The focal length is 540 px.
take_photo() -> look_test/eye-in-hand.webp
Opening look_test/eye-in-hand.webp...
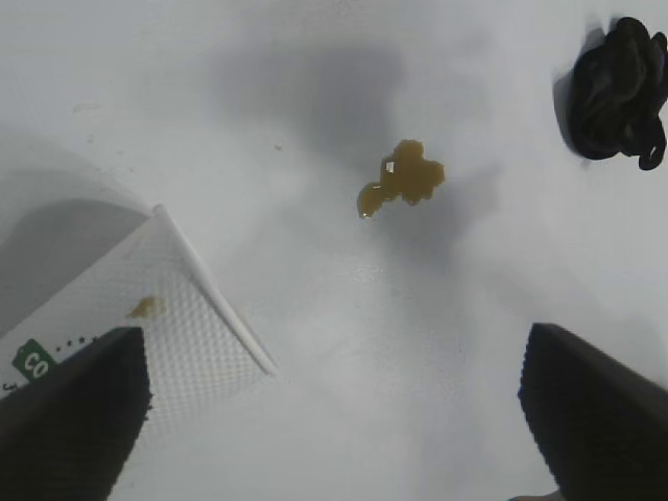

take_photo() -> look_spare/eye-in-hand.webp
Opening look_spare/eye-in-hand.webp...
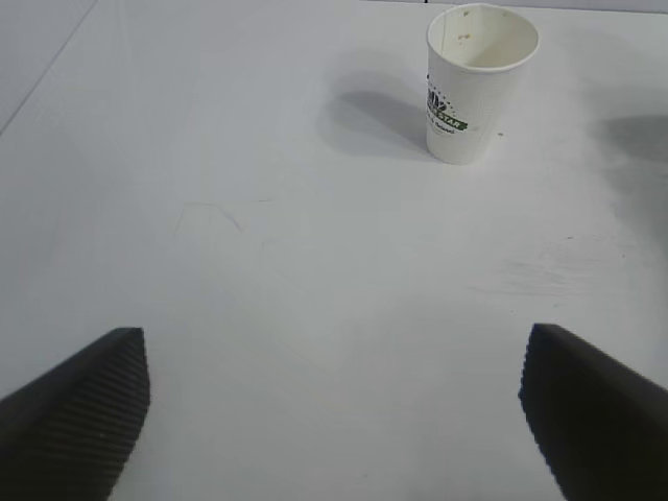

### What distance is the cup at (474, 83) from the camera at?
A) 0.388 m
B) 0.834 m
A)

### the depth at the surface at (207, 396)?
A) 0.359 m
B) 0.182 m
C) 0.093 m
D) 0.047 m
A)

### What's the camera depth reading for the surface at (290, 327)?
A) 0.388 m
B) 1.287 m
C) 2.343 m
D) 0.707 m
A)

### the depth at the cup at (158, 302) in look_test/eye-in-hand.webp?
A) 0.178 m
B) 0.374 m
A)

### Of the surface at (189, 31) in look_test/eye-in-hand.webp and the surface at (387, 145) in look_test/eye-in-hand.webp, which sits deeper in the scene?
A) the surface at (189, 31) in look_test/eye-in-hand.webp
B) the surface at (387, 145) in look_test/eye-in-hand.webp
B)

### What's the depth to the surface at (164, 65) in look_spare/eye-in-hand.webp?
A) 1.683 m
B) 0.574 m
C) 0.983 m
B)

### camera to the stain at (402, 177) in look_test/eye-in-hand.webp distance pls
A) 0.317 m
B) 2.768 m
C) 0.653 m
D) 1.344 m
A)

